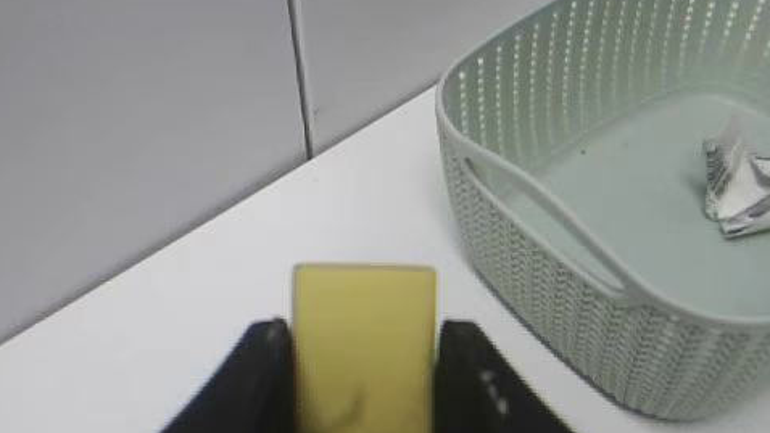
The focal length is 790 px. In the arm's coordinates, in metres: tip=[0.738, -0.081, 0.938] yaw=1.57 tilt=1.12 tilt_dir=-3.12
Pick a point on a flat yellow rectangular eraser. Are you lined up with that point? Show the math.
Flat yellow rectangular eraser: pixel (364, 380)
Where the gripper would land if lowered straight down: (362, 398)
Gap right in the picture ~ 0.001 m
Gap up in the picture ~ -0.002 m
Picture right, in the arm's axes = (cos(yaw), sin(yaw)) = (cos(1.57), sin(1.57)) = (0.001, 1.000)
Picture up, in the arm's axes = (-sin(yaw), cos(yaw)) = (-1.000, 0.001)
Move = gap right * picture right + gap up * picture up = 0.001 * (0.001, 1.000) + (-0.002) * (-1.000, 0.001) = (0.002, 0.001) m
New position = tip + move = (0.738, -0.081) + (0.002, 0.001) = (0.740, -0.080) m
Length of the move = sqrt(0.002**2 + 0.001**2) = 0.002 m
Lined up (within 0.02 m)? 0.002 < 0.02, so yes
